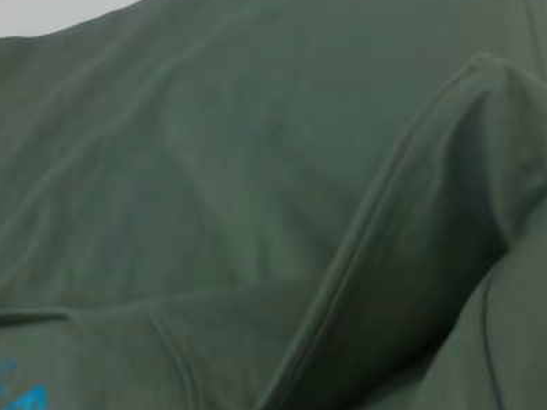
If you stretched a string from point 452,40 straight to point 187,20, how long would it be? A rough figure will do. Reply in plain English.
Point 452,40 and point 187,20 sit about 18 cm from each other.
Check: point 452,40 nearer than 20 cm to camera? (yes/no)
No.
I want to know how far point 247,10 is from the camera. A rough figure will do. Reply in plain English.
Seen from the camera, point 247,10 lies at a depth of 48 cm.
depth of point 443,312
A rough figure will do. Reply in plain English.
The estimated depth of point 443,312 from the camera is 26 cm.
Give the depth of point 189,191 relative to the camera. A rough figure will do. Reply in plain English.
From the lens, point 189,191 is about 38 cm away.
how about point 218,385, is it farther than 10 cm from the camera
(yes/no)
Yes.
